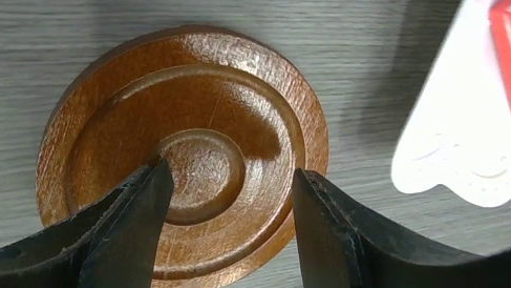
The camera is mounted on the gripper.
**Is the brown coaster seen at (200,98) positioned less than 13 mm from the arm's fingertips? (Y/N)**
N

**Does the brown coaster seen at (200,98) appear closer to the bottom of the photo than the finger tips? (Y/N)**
N

